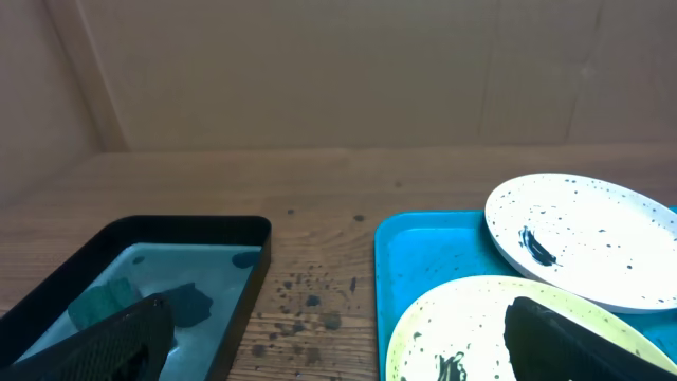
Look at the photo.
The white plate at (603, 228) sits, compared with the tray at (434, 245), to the right in the photo.
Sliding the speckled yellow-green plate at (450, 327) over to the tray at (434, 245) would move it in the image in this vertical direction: up.
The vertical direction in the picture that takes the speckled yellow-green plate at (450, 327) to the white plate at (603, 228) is up.
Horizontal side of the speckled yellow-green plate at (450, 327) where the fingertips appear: left
